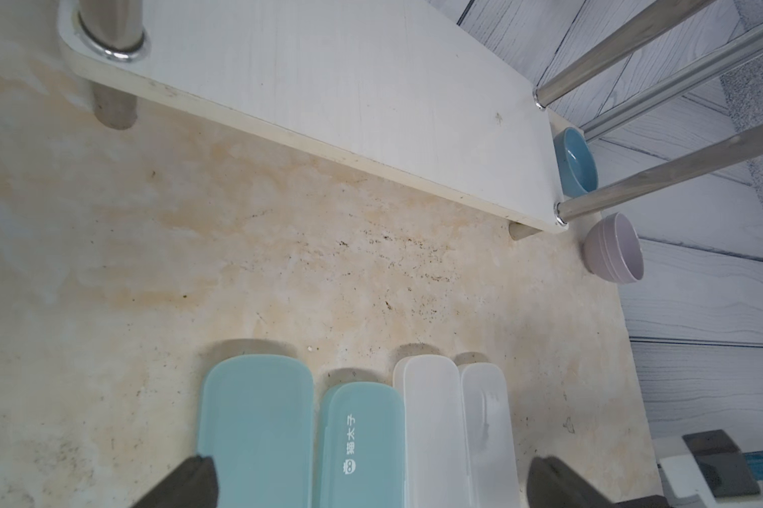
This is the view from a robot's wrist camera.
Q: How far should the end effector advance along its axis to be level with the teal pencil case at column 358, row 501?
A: 8.6 centimetres
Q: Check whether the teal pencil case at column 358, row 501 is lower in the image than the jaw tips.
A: yes
